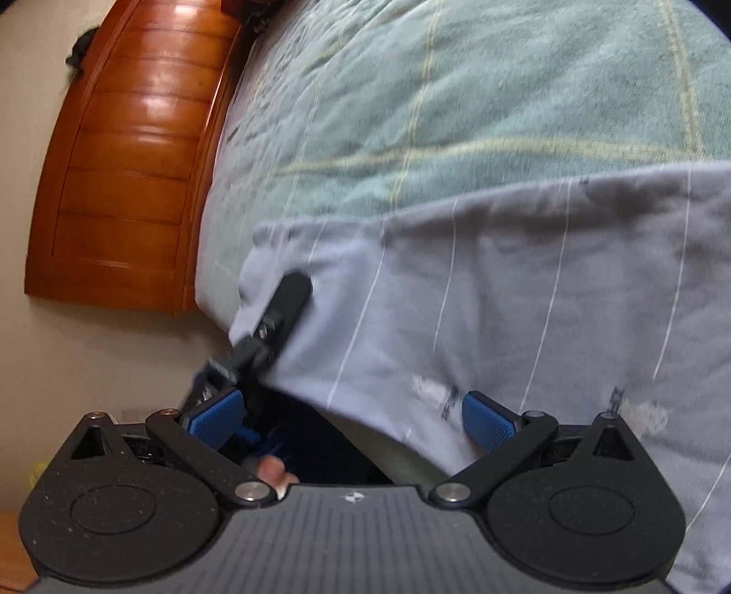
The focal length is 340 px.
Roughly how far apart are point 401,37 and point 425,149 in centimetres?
12.3

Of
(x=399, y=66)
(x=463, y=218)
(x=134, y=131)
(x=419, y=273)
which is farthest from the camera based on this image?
(x=134, y=131)

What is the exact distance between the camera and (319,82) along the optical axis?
305 millimetres

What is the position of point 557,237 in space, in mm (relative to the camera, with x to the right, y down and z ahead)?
(78, -29, 112)

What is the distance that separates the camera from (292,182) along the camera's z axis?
324mm

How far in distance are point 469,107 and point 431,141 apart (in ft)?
0.104

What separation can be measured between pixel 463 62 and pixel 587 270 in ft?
0.471

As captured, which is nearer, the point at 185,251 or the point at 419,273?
the point at 419,273

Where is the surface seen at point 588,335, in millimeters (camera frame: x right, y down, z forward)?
(80, 7, 96)

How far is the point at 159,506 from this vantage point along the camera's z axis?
45 millimetres

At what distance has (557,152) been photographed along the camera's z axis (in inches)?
4.40

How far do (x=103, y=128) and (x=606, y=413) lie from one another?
1.113 m

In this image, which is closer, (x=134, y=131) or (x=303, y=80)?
(x=303, y=80)

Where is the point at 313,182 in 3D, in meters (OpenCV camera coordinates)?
(-0.038, -0.117, 0.286)

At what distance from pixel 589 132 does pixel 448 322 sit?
11.0 centimetres

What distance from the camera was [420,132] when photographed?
18.1 centimetres

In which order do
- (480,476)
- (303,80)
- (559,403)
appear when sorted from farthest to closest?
1. (303,80)
2. (559,403)
3. (480,476)

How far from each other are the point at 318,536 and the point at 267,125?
510 mm

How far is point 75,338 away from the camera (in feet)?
2.569

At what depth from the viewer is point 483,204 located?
5.50 inches

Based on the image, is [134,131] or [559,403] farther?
[134,131]

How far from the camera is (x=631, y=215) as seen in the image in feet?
0.276

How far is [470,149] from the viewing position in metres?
0.150
